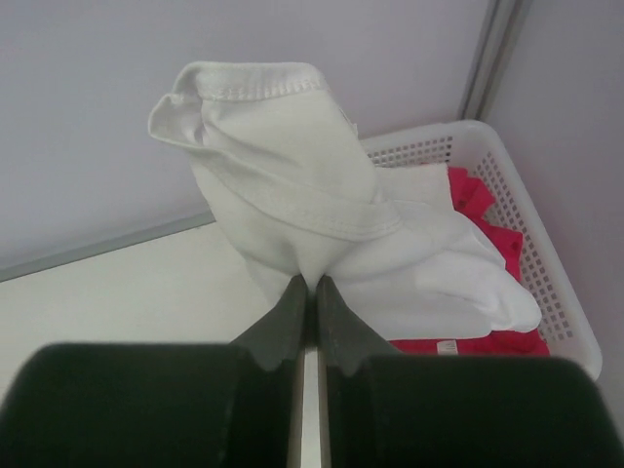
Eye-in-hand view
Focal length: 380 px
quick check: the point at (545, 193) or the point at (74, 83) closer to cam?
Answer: the point at (74, 83)
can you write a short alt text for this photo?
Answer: a dark gripper holds up a piece of fabric over a laundry-style container on a pale surface.
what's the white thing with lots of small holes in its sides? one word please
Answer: basket
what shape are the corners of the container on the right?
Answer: they're rounded.
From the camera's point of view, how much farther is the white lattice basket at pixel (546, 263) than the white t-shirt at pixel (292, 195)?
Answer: 30.1cm
